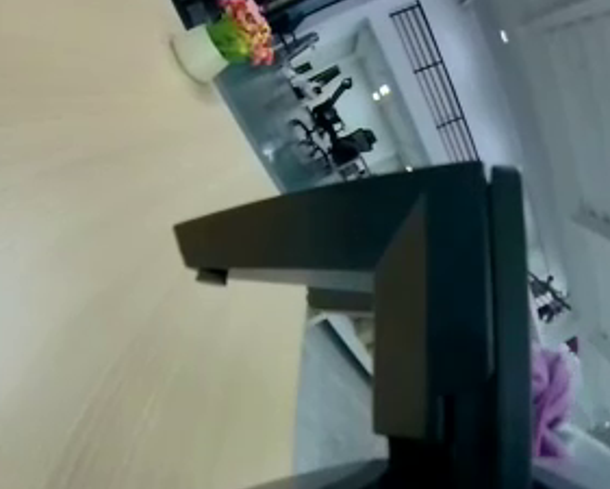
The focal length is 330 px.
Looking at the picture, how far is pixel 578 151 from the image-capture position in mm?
2244

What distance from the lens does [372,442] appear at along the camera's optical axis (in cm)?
237.5

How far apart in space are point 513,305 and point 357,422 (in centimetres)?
272.5

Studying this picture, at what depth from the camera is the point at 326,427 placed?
77.63 inches

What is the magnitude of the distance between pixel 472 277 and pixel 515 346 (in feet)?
0.062

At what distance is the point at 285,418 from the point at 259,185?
1.842ft

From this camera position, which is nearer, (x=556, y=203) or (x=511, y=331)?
(x=511, y=331)

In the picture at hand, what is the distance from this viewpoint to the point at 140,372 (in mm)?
275

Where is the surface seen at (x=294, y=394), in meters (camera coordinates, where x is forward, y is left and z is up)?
(0.445, 0.025, -0.206)

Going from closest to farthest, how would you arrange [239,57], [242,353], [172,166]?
1. [242,353]
2. [172,166]
3. [239,57]

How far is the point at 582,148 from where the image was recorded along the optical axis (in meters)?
2.173

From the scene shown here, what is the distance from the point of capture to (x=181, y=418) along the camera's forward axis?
278 millimetres

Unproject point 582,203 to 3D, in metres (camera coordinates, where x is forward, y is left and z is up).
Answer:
(2.445, -2.612, 0.540)

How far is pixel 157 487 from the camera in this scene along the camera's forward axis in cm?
21.3

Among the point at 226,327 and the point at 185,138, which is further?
the point at 185,138

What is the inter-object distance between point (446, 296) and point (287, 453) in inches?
14.63

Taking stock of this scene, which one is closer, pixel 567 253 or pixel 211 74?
pixel 211 74

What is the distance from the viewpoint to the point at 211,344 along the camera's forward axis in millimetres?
376

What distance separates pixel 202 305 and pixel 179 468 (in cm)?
19.3

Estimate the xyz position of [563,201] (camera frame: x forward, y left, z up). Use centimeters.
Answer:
(253.3, -241.8, 54.2)

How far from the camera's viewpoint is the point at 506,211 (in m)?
0.068

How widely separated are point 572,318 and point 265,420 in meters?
4.219

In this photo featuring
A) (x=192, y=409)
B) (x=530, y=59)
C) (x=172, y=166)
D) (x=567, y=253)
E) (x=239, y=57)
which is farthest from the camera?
(x=567, y=253)
